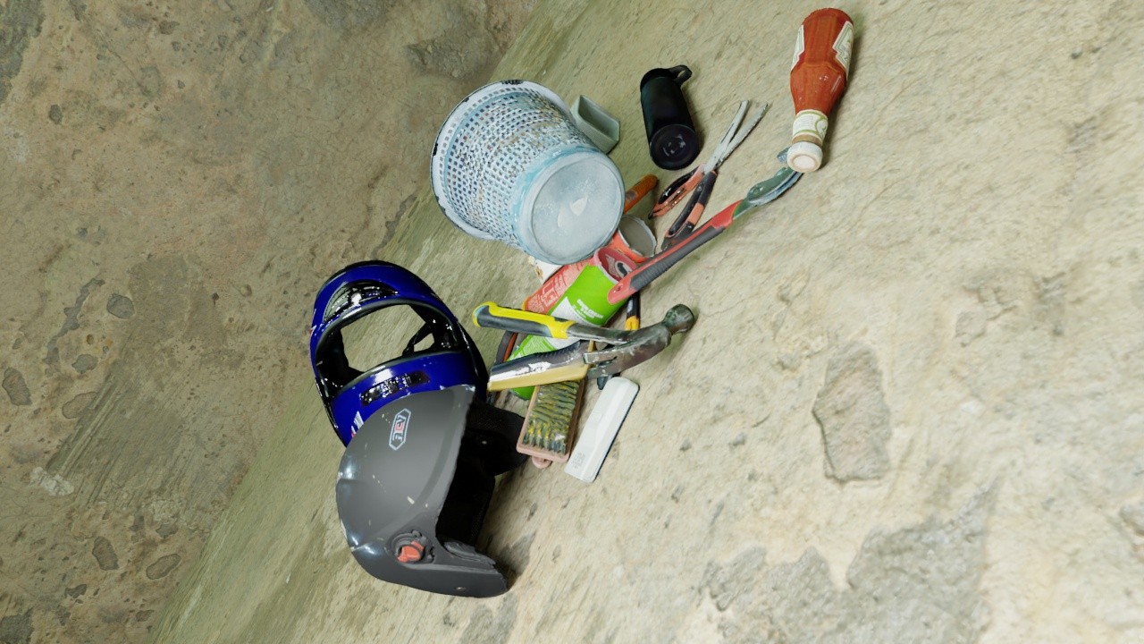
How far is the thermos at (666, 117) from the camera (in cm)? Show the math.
Edge pixels: (663, 68), (676, 170)
Real span across the view ≈ 15.0 cm
Apparent span = √((676 - 663)² + (170 - 68)²) = 103 px
Focal length ≈ 820 px
Distance = focal length · real span / apparent span = 820 · 15.0 / 103 = 119.4 cm
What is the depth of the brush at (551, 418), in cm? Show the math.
Edge pixels: (562, 382), (539, 468)
Real span across the view ≈ 11.1 cm
Apparent span = √((562 - 539)² + (468 - 382)²) = 89 px
Distance = focal length · real span / apparent span = 820 · 11.1 / 89 = 102.3 cm
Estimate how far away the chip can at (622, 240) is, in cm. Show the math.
Edge pixels: (522, 307), (654, 236)
Real span across the view ≈ 20.6 cm
Apparent span = √((654 - 522)² + (307 - 236)²) = 150 px
Distance = focal length · real span / apparent span = 820 · 20.6 / 150 = 112.6 cm
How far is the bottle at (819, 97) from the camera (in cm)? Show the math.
Edge pixels: (832, 8), (800, 172)
Real span across the view ≈ 17.9 cm
Apparent span = √((832 - 800)² + (172 - 8)²) = 167 px
Distance = focal length · real span / apparent span = 820 · 17.9 / 167 = 87.9 cm
